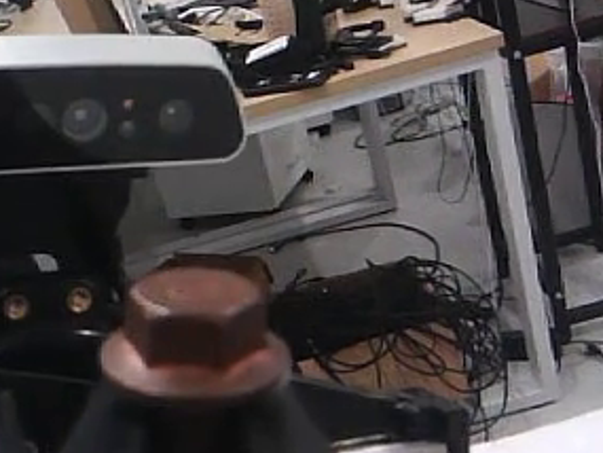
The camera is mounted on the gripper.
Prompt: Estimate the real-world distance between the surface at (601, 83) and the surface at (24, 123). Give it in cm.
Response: 253

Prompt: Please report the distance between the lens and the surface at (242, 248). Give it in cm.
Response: 309

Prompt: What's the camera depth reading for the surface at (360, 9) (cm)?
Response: 210

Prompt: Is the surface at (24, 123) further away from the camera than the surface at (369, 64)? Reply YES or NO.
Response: NO

